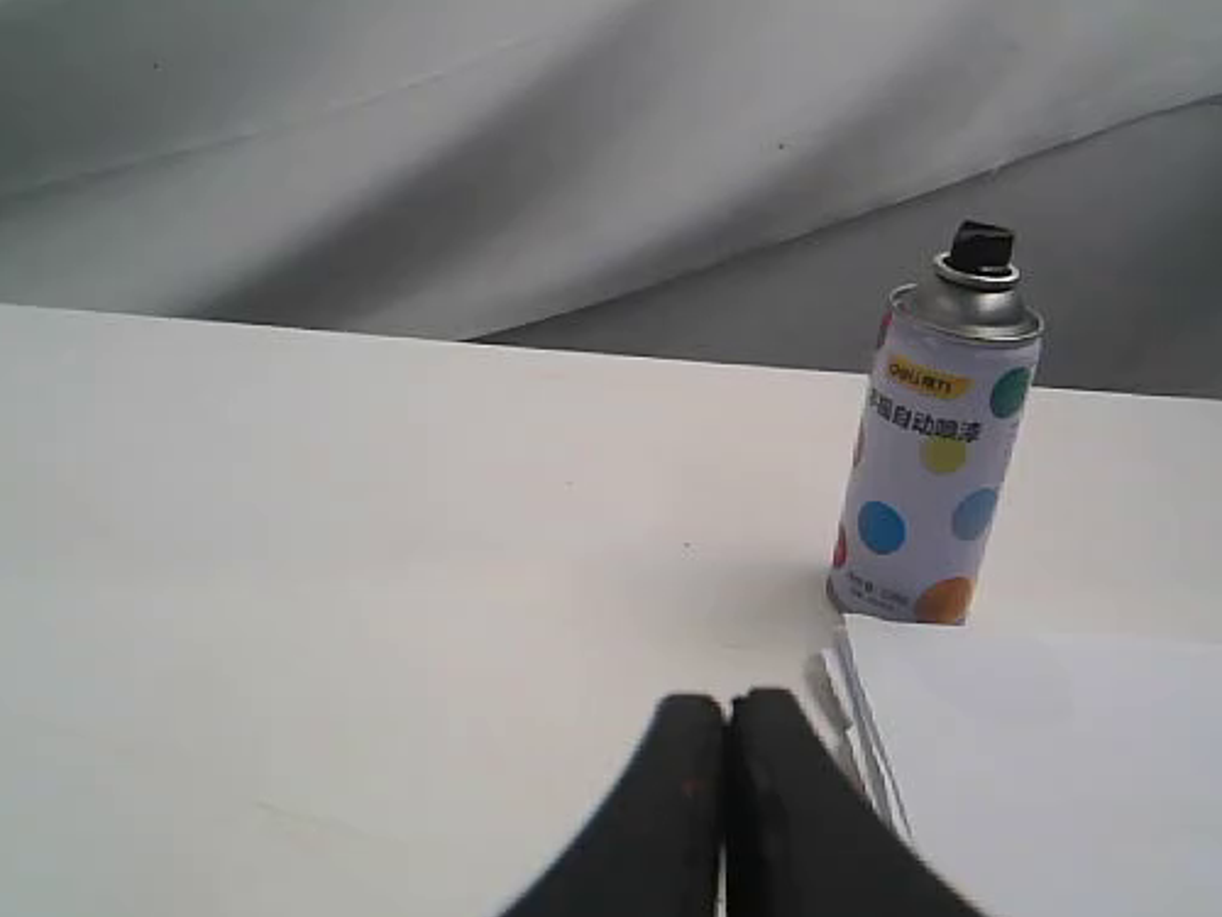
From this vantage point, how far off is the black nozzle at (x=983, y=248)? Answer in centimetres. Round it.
Approx. 43 centimetres
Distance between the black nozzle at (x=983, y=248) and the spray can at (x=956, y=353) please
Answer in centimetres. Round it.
Approx. 4 centimetres
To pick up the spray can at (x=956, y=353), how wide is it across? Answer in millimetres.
Approx. 57 millimetres
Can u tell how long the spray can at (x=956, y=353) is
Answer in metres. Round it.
Approx. 0.16 metres
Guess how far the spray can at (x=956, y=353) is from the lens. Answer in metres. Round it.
Approx. 0.43 metres
